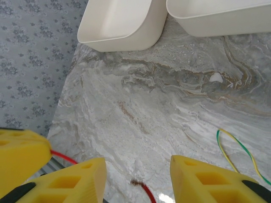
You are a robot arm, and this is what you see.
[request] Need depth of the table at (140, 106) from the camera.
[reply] Approx. 0.368 metres.
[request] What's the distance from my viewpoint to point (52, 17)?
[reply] Approx. 0.616 metres.
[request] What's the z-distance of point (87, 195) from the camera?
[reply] Approx. 0.063 metres.
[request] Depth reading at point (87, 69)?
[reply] Approx. 0.541 metres.
